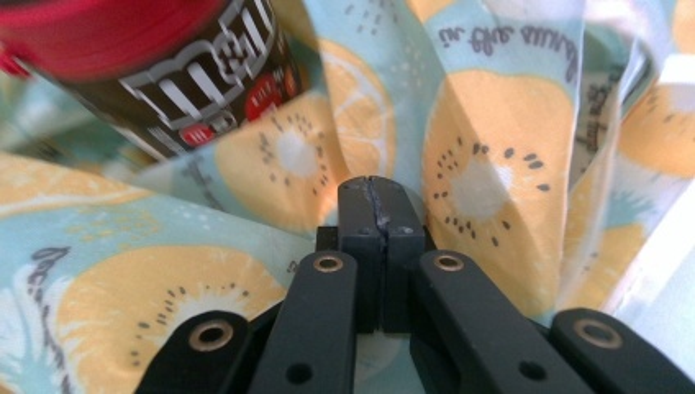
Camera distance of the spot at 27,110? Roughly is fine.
12 cm.
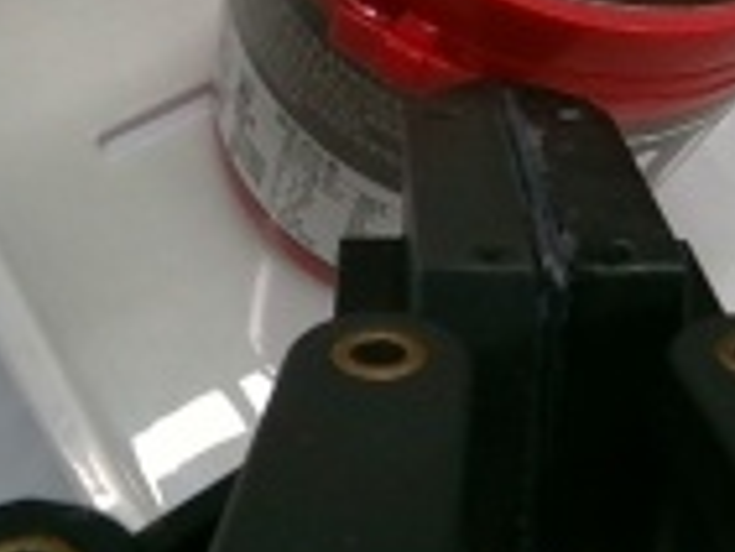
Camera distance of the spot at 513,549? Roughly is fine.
9 cm.
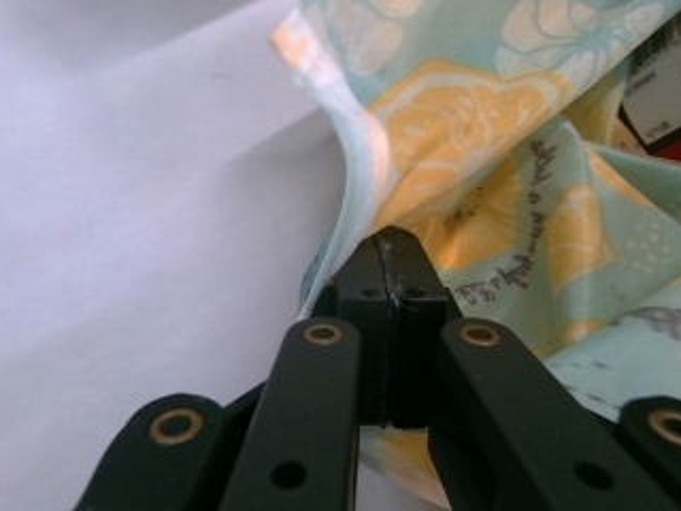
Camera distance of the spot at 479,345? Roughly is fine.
7 cm.
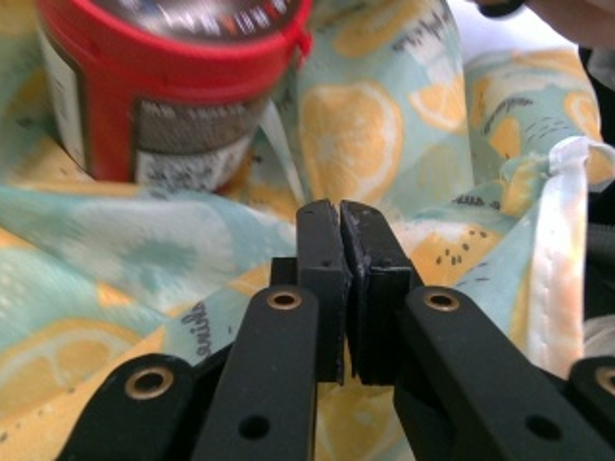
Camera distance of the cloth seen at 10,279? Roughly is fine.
10 cm.
